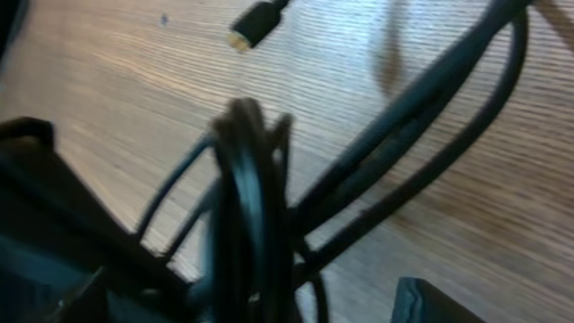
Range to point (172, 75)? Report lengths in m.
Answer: 0.349 m
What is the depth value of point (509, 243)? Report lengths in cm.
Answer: 18.2 cm
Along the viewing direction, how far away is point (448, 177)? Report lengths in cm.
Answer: 19.8 cm
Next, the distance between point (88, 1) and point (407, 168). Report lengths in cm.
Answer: 42.5 cm
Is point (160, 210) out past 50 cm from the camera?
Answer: No
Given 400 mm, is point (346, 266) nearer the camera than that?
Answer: Yes
